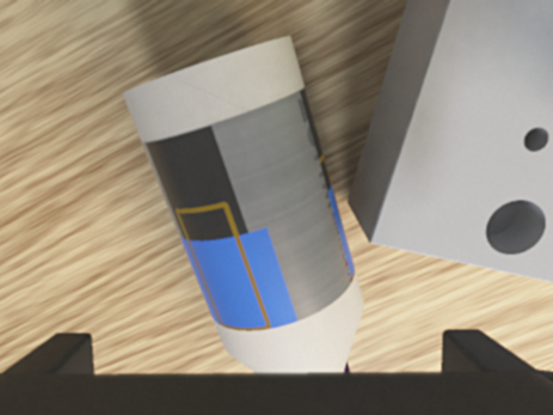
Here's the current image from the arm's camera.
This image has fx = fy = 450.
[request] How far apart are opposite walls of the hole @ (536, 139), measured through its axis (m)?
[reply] 0.007 m.
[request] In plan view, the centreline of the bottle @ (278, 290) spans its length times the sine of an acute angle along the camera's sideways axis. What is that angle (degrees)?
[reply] 15 degrees.
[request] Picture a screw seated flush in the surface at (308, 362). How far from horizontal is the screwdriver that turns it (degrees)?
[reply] 61 degrees.
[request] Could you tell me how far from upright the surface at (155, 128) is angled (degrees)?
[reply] 52 degrees.
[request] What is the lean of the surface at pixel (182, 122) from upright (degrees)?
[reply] 72 degrees.
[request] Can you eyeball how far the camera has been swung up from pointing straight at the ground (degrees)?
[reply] 18 degrees.
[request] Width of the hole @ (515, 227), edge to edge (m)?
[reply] 0.018 m.
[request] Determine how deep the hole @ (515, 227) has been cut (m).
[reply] 0.016 m.
